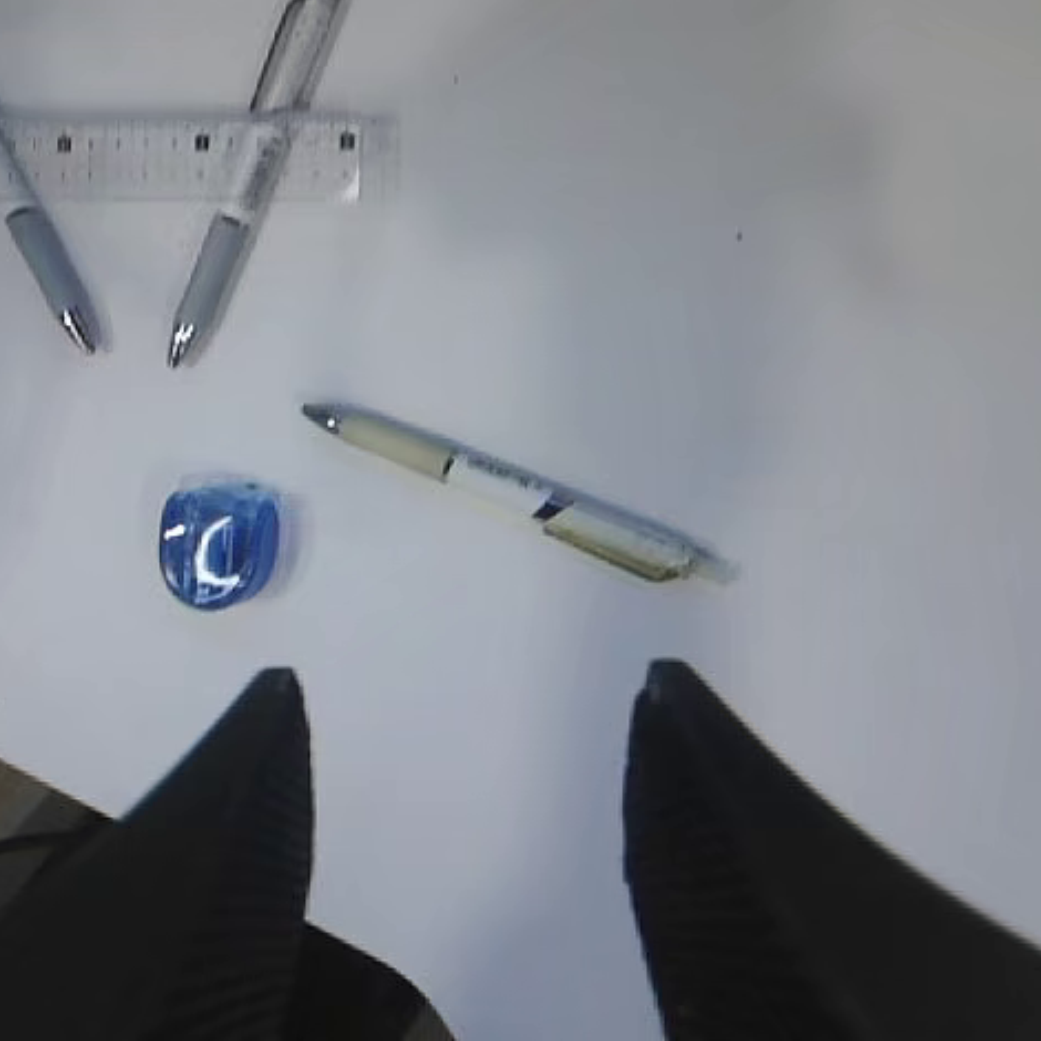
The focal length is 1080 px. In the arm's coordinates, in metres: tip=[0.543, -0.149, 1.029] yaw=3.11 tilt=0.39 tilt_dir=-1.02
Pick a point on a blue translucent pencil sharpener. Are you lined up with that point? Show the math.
Blue translucent pencil sharpener: pixel (218, 548)
Where the gripper would land: (605, 470)
Offset right in the image ≈ -0.126 m
Offset up in the image ≈ -0.026 m
Image right, in the arm's axes = (cos(yaw), sin(yaw)) = (cos(3.11), sin(3.11)) = (-1.000, 0.032)
Image up, in the arm's axes = (-sin(yaw), cos(yaw)) = (-0.032, -1.000)
Move = offset right · image right + offset up · image up = -0.126 · (-1.000, 0.032) + (-0.026) · (-0.032, -1.000) = (0.127, 0.022) m
Target = tip + move = (0.543, -0.149) + (0.127, 0.022) = (0.670, -0.127) m
Distance to move = √(0.127² + 0.022²) = 0.129 m
Lined up (within 0.02 m)? 0.129 ≥ 0.02, so no
